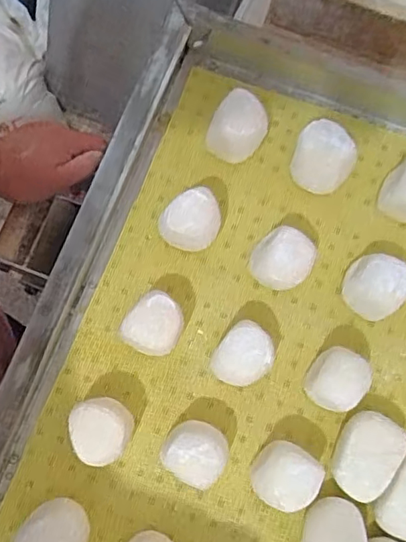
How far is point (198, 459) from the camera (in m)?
0.45
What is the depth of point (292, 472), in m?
0.45
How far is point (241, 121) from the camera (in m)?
0.51
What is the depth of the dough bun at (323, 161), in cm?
53.4
